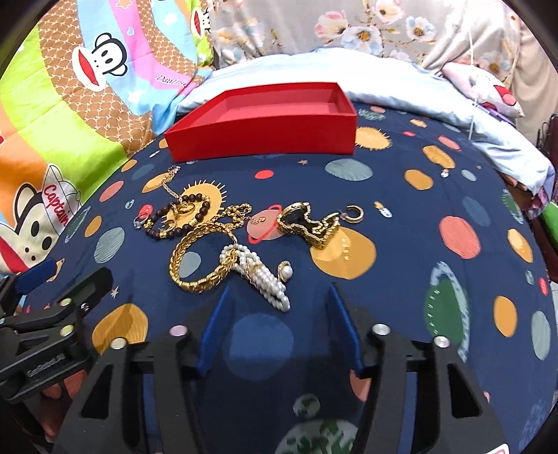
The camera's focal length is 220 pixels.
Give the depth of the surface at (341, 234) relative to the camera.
Looks like 0.161m.
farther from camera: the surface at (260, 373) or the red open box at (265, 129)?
The farther one is the red open box at (265, 129).
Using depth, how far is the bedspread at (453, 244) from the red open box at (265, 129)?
That's roughly 0.221m.
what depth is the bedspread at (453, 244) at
Estimated at 0.139m.
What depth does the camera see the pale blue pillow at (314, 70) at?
It's roughly 0.549m from the lens.
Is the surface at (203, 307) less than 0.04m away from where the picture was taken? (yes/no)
no
